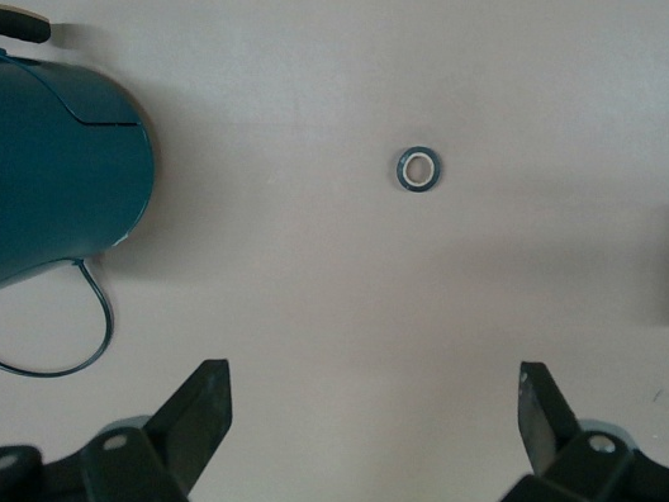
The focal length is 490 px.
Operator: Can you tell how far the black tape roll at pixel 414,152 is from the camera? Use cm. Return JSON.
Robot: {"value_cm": 58.6}
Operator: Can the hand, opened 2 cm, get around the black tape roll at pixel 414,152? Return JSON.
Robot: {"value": false}
